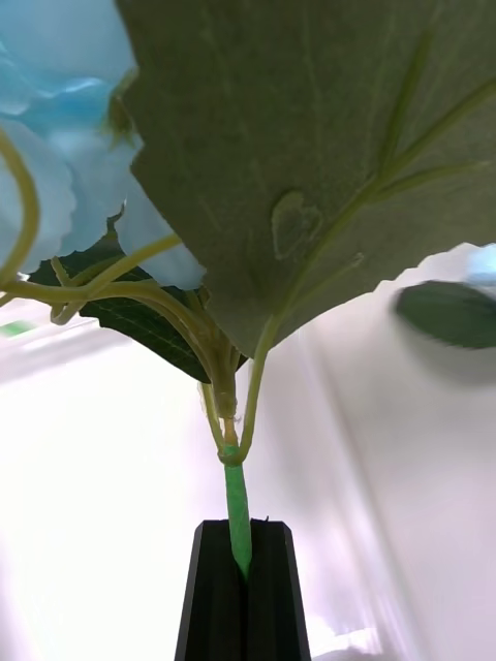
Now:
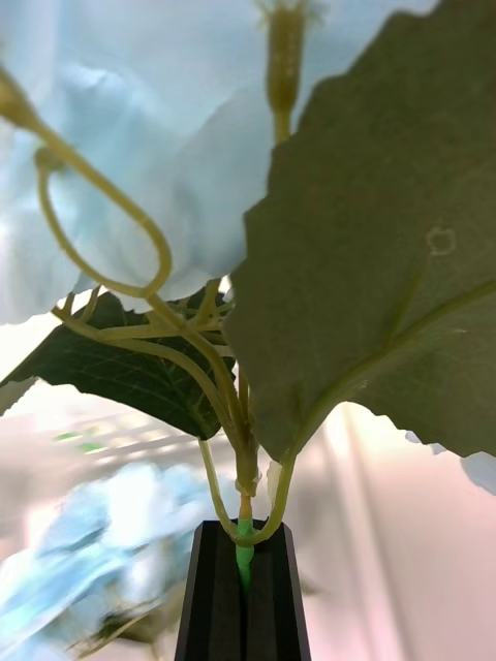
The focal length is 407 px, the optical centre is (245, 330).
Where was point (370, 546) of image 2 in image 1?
[322, 383]
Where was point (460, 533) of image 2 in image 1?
[401, 360]
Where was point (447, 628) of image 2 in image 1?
[392, 438]
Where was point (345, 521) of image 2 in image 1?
[298, 364]
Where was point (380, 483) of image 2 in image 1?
[328, 327]
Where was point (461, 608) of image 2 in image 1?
[403, 421]
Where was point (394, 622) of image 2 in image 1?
[347, 442]
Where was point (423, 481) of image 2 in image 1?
[367, 320]
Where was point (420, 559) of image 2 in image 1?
[367, 387]
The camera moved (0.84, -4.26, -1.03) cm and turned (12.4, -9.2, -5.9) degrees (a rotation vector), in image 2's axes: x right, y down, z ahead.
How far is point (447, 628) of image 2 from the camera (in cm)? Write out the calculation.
Same point in image 1: (392, 438)
Lens distortion: too large to triangulate
Estimated depth ≈ 26.2 cm
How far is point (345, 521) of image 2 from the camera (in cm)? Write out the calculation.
Same point in image 1: (298, 364)
Lens distortion: small
Corrected for the turn = (298, 364) rotated by (-12.4, 9.2, 5.9) degrees = (362, 468)
Disparity in y = 468 - 521 = -53 px
Pixels from centre = 468 - 330 = 138 px
Depth = (focal length · move down - pixels from centre · move ahead) / disparity = (407 · (-4.26) - 138 · (-1.03)) / (-53) = (-1733.82 - (-142.14)) / (-53) = -1591.68 / (-53) = 30.0 cm
